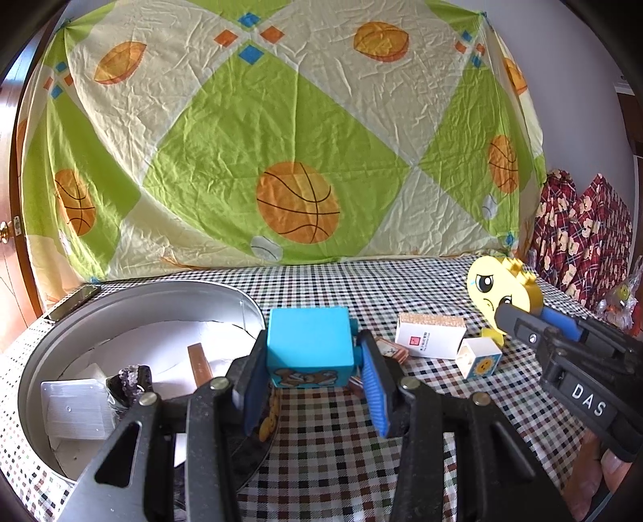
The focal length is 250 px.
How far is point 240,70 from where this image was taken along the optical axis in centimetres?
31.9

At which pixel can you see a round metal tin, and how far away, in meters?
(160,287), 0.275 meters

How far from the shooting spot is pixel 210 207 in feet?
1.374

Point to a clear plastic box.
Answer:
(76, 406)

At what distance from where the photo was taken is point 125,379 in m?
0.154

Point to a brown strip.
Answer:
(199, 361)

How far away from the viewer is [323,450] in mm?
150

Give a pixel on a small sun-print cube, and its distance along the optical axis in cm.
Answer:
(480, 357), 19.1 cm

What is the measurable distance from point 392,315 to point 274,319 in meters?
0.254

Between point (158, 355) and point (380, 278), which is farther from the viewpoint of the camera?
point (380, 278)

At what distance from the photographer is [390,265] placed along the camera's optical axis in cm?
50.5

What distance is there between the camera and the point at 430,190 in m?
0.469

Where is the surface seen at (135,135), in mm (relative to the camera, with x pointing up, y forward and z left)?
(269, 321, 344)

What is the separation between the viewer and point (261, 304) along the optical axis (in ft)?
1.191

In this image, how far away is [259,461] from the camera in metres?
0.133

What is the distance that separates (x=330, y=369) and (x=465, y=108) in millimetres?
638

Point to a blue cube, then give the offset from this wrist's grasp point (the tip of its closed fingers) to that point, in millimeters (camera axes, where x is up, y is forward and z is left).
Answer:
[307,341], offset (5, -25, 3)

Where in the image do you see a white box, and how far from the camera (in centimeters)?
[430, 337], 23.4 centimeters

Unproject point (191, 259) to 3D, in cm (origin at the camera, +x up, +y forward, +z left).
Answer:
(3.2, 46.7, 25.7)

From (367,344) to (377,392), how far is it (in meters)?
0.028

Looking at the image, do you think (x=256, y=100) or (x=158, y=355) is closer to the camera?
(x=158, y=355)

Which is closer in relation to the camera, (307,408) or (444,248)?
(307,408)

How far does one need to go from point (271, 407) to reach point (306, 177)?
381mm
